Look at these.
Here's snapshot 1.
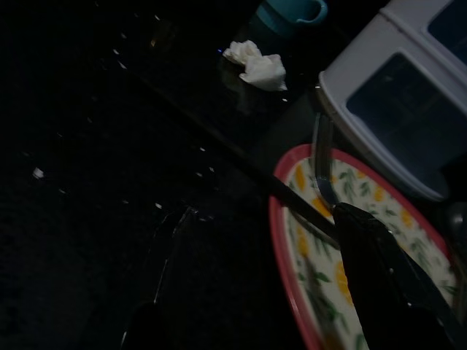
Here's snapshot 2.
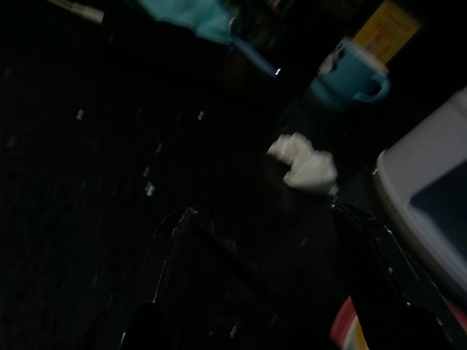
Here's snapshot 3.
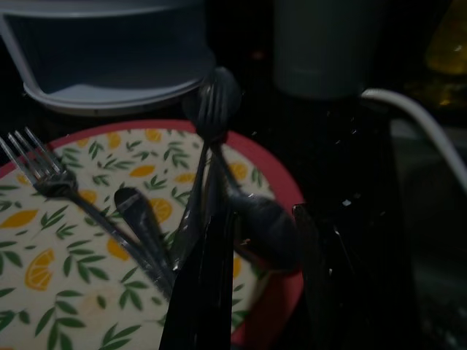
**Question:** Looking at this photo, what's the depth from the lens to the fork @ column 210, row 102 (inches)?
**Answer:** 9.7 in

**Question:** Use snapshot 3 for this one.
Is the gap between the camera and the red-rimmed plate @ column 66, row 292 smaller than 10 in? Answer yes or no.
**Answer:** yes

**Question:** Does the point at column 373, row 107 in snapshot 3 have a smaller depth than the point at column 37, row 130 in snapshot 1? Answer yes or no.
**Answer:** no

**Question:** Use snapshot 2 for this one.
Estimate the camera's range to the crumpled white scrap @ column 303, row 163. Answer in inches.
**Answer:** 10.4 in

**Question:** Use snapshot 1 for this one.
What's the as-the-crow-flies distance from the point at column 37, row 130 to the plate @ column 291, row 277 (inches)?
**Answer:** 5.3 in

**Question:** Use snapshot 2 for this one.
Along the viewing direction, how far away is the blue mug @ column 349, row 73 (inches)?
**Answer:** 17.1 in

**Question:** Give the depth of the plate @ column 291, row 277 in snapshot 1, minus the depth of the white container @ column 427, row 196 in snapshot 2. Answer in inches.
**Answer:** -6.6 in

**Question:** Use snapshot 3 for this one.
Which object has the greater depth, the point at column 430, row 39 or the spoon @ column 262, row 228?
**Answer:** the point at column 430, row 39

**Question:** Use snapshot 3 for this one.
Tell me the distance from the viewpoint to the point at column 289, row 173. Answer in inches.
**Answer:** 9.0 in

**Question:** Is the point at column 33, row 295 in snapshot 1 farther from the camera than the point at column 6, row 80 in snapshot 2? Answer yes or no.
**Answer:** no

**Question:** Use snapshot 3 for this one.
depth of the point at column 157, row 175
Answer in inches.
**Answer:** 8.6 in

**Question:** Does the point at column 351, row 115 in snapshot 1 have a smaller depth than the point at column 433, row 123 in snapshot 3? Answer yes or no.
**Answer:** no

